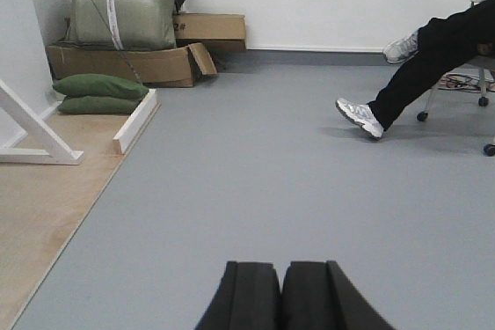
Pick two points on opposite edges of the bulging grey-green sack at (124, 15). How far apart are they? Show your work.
Real size ≈ 58.2 cm
Edges: (71, 15), (171, 15)
Size in the image = 171 − 71 = 100 px
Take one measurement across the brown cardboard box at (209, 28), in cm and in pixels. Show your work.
Real size ≈ 22.8 cm
Edges: (209, 14), (209, 49)
Size in the image = 49 − 14 = 35 px
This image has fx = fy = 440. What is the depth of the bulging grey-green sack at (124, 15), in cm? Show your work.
Distance from the camera = focal length × real size ÷ size in the image = 440 × 58.2 ÷ 100 = 256.1 cm
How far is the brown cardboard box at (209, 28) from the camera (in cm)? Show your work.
Distance from the camera = focal length × real size ÷ size in the image = 440 × 22.8 ÷ 35 = 286.6 cm
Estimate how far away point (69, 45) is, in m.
2.723
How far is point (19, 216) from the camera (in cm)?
161.9
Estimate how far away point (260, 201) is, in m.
1.757
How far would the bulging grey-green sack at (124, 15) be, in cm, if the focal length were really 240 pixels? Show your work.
Distance from the camera = focal length × real size ÷ size in the image = 240 × 58.2 ÷ 100 = 139.7 cm
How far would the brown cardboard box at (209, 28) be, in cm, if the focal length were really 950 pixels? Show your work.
Distance from the camera = focal length × real size ÷ size in the image = 950 × 22.8 ÷ 35 = 618.9 cm
